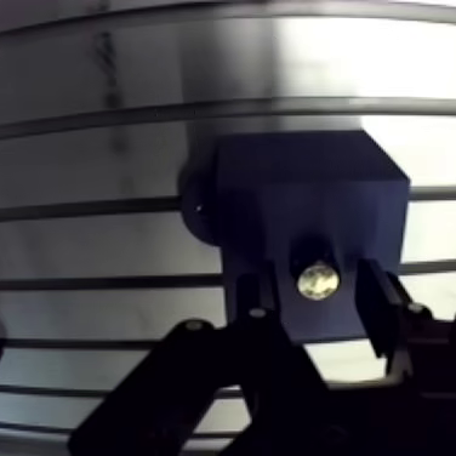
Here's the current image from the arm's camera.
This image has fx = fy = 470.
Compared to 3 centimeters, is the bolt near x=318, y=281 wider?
Nope.

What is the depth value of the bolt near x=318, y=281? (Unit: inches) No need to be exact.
7 inches.

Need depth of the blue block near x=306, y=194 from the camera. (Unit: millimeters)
170 millimeters.

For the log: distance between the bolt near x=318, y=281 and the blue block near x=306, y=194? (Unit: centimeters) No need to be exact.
3 centimeters.

